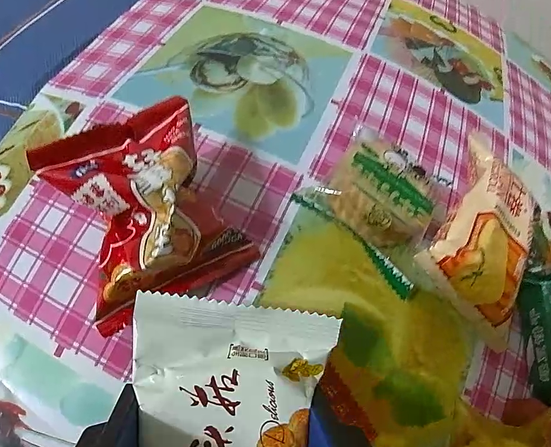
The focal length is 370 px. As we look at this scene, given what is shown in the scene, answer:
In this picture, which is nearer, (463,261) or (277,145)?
(463,261)

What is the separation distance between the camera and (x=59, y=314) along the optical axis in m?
0.135

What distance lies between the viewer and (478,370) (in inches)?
6.11

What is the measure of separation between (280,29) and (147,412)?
0.795 ft

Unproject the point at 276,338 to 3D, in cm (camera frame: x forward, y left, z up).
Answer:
(10.9, -0.1, -3.5)

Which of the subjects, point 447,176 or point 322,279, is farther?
point 447,176

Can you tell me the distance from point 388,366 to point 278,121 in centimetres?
13.4

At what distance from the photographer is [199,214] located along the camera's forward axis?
14.1cm

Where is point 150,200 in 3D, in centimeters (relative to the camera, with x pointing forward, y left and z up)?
(11.9, 4.1, 0.9)

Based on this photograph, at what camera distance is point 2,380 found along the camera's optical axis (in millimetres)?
117

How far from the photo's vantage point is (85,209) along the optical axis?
15.8 centimetres

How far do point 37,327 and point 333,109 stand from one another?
0.191 m

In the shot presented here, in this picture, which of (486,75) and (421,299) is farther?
(486,75)

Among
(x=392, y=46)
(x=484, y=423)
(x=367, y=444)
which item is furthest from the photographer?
(x=392, y=46)

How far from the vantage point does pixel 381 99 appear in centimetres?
21.9

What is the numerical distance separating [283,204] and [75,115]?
0.126 m

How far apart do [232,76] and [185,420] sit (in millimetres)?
185

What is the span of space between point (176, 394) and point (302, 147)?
0.451 feet

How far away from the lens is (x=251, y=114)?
196mm

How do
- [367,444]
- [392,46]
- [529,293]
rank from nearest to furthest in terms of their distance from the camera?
[367,444]
[529,293]
[392,46]

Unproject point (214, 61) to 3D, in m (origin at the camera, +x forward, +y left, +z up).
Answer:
(0.212, 0.033, 0.101)

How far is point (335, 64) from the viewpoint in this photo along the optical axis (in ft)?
0.741

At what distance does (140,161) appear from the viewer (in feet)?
0.427
